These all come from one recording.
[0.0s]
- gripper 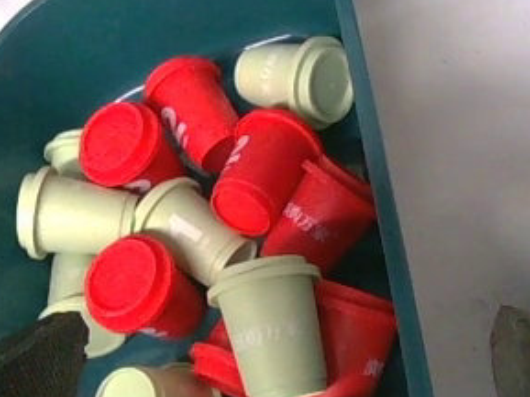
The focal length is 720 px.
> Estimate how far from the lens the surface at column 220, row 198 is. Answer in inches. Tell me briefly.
10.4 in from the camera.
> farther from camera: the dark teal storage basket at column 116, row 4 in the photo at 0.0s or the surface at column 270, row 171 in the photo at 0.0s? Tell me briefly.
The dark teal storage basket at column 116, row 4 in the photo at 0.0s, by depth.
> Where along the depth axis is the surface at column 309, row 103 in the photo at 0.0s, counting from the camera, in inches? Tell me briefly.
Close to 11.0 in.
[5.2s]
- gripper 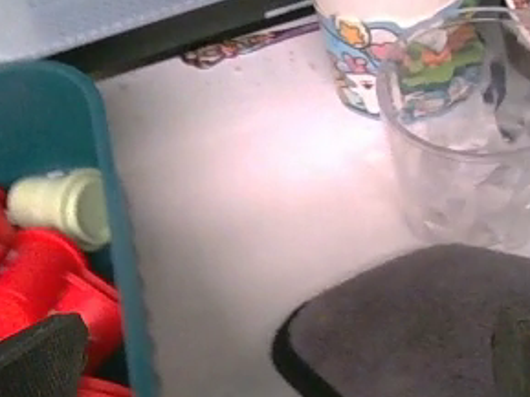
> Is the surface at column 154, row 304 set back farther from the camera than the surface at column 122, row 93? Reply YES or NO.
NO.
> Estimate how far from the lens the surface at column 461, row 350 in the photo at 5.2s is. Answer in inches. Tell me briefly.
The depth is 8.1 in.
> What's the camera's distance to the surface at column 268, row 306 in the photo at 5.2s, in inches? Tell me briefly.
11.7 in.
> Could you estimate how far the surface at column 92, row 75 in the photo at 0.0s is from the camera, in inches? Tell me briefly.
13.2 in from the camera.
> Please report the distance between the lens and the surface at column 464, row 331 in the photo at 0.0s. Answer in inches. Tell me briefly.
About 9.7 in.
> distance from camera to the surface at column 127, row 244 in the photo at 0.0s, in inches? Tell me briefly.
The camera is 10.3 in from the surface at column 127, row 244 in the photo at 0.0s.
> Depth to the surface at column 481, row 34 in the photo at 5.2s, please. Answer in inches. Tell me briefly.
It's 10.9 in away.
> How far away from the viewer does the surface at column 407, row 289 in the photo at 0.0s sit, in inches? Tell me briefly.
7.6 in.
